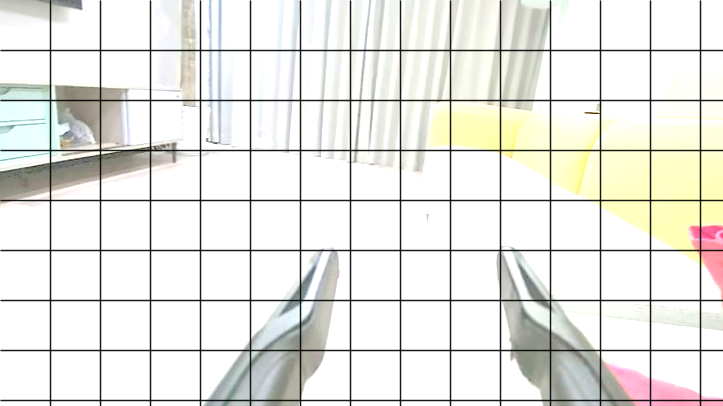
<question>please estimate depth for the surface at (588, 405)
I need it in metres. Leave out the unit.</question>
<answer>0.06</answer>
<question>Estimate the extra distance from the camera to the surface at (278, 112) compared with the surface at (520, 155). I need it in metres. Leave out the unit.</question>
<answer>1.31</answer>
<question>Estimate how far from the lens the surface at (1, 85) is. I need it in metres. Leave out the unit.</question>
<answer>1.69</answer>
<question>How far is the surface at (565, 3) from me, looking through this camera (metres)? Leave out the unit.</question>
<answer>3.04</answer>
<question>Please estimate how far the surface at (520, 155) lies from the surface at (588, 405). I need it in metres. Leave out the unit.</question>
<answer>2.71</answer>
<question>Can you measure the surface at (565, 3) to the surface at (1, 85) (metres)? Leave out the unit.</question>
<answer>3.49</answer>
